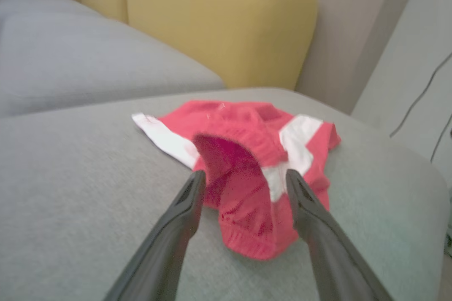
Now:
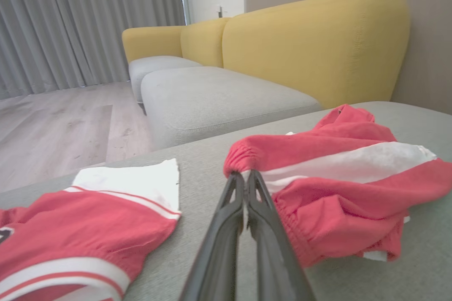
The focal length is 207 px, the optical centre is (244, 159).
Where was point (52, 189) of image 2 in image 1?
out of view
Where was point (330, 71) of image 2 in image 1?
[235, 47]
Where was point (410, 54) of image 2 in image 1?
[314, 44]
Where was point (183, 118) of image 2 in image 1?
[25, 80]
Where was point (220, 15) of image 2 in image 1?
out of view
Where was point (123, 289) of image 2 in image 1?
out of view
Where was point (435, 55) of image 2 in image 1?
[334, 49]
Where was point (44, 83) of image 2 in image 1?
out of view
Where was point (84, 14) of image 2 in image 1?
out of view
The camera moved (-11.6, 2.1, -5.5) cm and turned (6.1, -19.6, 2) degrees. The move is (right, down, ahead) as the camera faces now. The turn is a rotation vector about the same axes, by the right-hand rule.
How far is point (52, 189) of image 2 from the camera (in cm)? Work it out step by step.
Match in image 1: out of view, so can't triangulate
Estimated depth ≈ 27.8 cm
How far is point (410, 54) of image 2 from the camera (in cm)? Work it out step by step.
Match in image 1: (314, 44)
Lens distortion: too large to triangulate
Estimated depth ≈ 76.0 cm
